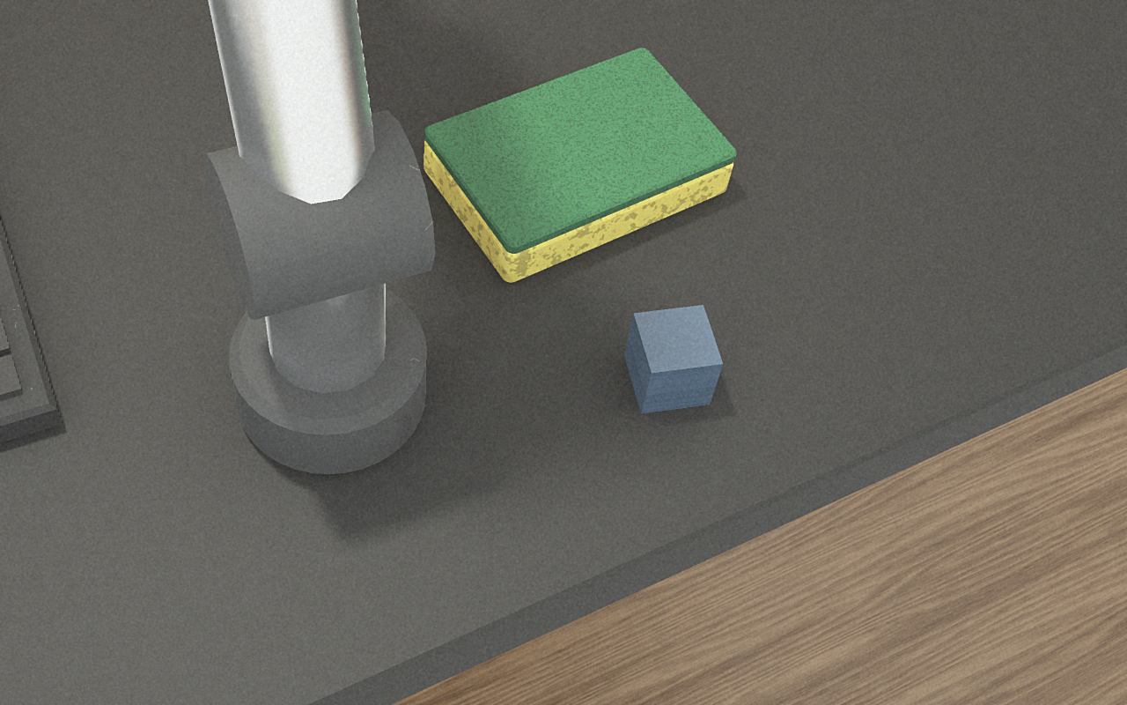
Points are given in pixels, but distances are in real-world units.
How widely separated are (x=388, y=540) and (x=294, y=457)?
0.045 m

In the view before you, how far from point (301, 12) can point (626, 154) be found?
0.225 m

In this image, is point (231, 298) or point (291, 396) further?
point (231, 298)

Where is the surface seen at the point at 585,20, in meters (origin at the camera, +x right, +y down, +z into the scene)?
(0.011, -0.157, 0.666)

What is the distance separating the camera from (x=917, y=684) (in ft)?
4.949

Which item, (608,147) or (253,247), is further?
(608,147)

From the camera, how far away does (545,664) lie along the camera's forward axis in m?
1.481

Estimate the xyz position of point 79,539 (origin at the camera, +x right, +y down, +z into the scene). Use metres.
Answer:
(-0.168, 0.065, 0.488)

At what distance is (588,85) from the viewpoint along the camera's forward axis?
0.605 metres

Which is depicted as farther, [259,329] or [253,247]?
[259,329]

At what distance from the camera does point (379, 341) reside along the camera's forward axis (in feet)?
1.599

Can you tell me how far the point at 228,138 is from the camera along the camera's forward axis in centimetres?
60.1

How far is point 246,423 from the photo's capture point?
1.662 ft

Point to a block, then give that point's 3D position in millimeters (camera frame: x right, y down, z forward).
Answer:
(673, 359), at (41, 2, 522)

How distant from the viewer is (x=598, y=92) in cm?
60.3

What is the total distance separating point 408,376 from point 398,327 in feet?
0.071

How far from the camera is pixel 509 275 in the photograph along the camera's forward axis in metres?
0.565

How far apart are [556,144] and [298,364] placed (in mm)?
163
